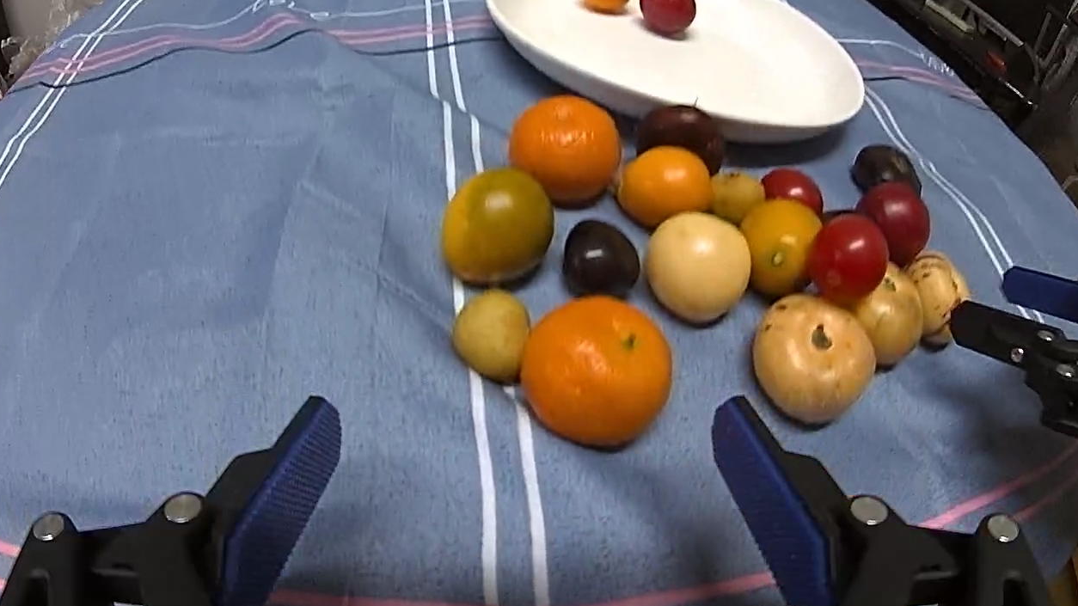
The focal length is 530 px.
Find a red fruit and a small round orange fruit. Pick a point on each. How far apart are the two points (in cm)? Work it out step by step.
Red fruit: pixel (894, 205), depth: about 19.4 cm
Small round orange fruit: pixel (598, 364), depth: about 13.8 cm
Offset in the image plane: about 15.5 cm
Depth offset = 19.4 - 13.8 = 5.6 cm
Distance = sqrt(offset in the image plane^2 + depth offset^2) = sqrt(15.5^2 + 5.6^2) = 16.5 cm
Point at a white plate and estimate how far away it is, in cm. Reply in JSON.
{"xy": [750, 62], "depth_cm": 33.0}
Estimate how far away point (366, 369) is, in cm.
16.1
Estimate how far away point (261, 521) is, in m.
0.07
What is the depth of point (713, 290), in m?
0.17
